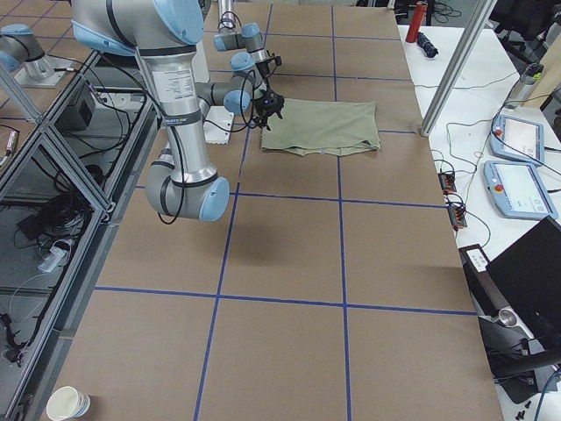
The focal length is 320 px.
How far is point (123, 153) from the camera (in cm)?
235.6
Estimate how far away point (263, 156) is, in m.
1.359
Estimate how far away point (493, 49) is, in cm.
205.8
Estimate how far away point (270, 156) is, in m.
1.360
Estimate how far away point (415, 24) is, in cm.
201.5
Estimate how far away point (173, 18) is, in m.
0.593
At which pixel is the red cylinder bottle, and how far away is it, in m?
(418, 13), 1.950 m
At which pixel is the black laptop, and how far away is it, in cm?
(527, 274), 87.5 cm
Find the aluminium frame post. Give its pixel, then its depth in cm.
(482, 13), 101.1 cm
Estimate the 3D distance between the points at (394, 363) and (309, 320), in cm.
25.9
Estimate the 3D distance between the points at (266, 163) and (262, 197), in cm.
17.5
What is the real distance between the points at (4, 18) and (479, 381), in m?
3.088
